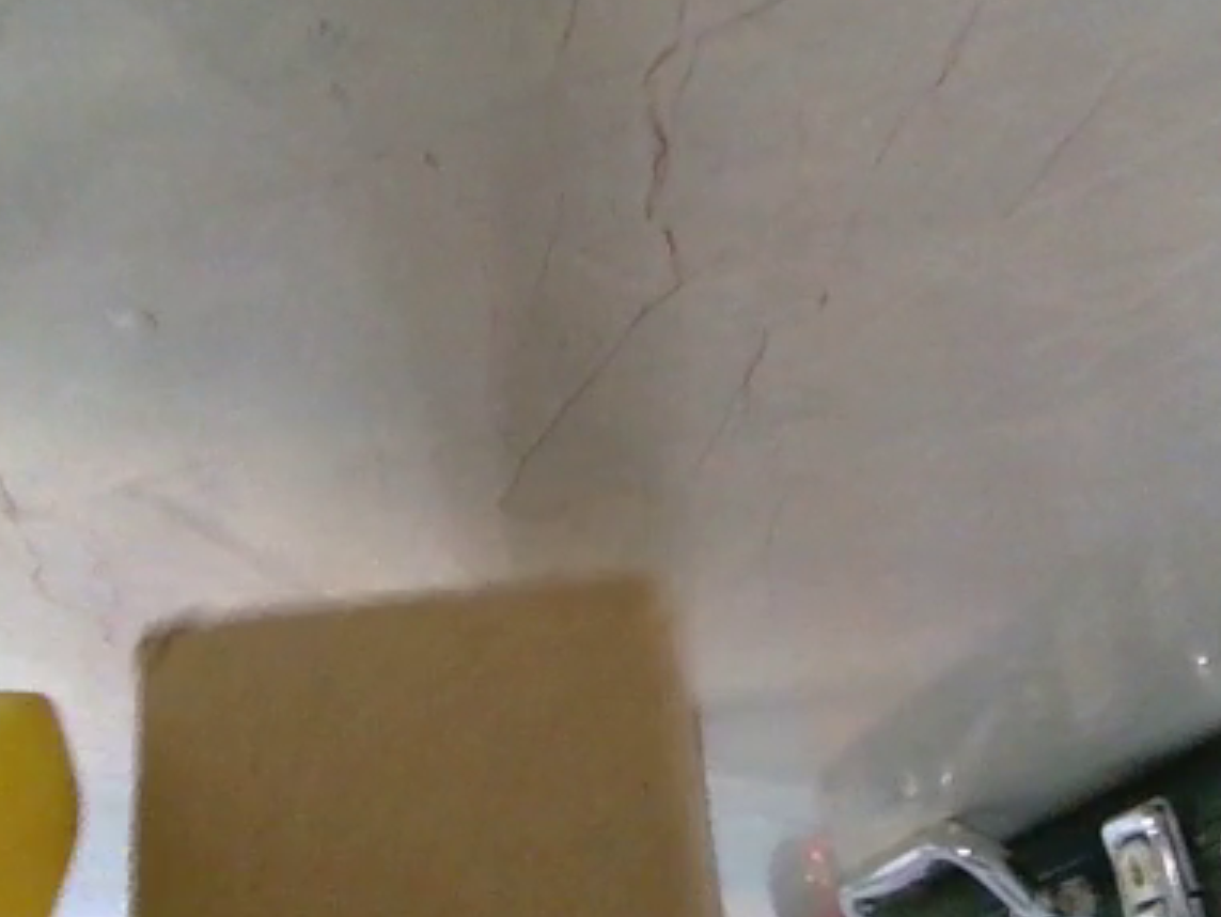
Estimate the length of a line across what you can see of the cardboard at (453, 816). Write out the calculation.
Real size: about 4.2 cm
Endpoints: (139, 816), (703, 816)
Apparent size = 703 - 139 = 564 px
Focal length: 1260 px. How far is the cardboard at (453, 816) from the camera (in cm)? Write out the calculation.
Distance from the camera = focal length * real size / apparent size = 1260 * 4.2 / 564 = 9.4 cm
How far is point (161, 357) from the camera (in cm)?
14.5
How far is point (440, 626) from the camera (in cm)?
9.6
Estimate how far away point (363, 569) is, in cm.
19.9
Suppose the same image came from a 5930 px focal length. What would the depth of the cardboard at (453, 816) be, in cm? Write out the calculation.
Distance from the camera = focal length * real size / apparent size = 5930 * 4.2 / 564 = 44.2 cm
